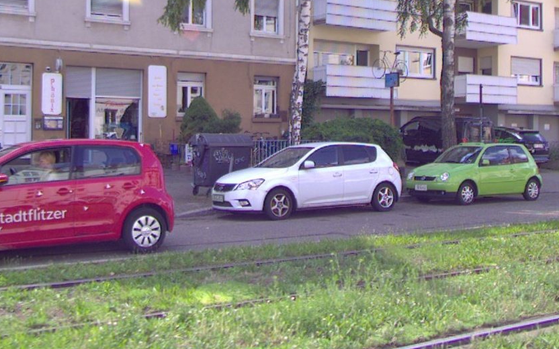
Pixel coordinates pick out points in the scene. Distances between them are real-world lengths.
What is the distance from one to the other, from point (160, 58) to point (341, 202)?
454 inches

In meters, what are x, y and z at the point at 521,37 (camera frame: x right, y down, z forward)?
(12.50, -6.84, 34.18)

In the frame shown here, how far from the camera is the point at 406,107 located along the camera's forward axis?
101ft

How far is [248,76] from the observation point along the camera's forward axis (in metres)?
25.7

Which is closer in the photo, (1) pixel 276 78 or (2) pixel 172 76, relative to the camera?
(2) pixel 172 76

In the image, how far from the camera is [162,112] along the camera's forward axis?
78.7ft

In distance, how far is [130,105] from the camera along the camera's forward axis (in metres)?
24.7

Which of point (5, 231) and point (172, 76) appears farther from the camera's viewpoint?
point (172, 76)

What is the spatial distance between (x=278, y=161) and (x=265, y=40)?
13.9 metres

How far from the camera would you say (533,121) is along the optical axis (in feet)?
115

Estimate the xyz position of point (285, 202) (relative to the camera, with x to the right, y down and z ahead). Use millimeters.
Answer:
(103, 515, 12977)

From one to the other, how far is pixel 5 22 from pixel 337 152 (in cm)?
1302

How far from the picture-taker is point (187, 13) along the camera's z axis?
2445 centimetres

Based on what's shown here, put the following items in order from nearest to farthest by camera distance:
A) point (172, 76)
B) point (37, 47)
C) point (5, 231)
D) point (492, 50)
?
point (5, 231) < point (37, 47) < point (172, 76) < point (492, 50)

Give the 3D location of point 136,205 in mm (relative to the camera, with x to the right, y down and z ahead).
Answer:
(-1861, 378, 8556)

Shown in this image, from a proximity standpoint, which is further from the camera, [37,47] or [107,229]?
[37,47]

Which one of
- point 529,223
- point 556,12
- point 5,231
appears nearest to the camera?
point 5,231

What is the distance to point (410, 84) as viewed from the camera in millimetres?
30364

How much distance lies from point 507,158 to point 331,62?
11.3 metres

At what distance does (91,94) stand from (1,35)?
3.50 metres

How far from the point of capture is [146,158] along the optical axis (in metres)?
8.78

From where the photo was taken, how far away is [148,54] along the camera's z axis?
23.5 m

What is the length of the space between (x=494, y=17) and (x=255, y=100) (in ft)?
39.9
